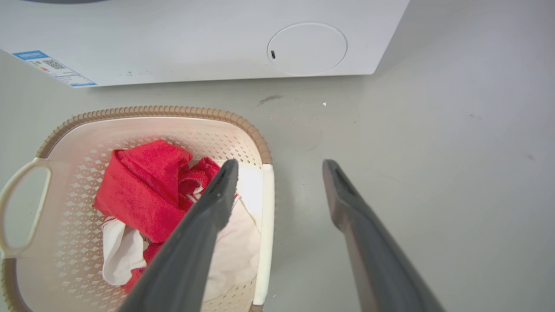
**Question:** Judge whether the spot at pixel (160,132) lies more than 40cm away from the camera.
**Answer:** Nope.

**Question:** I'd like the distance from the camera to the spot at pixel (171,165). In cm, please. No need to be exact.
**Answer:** 32

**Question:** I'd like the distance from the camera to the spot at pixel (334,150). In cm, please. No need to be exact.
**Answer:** 35

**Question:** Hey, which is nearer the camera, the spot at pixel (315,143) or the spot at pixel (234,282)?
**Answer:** spot at pixel (234,282)

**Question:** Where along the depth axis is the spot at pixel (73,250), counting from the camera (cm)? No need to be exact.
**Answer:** 29

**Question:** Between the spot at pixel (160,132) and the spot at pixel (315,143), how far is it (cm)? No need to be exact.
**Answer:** 23

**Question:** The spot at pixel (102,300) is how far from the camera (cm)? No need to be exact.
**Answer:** 28

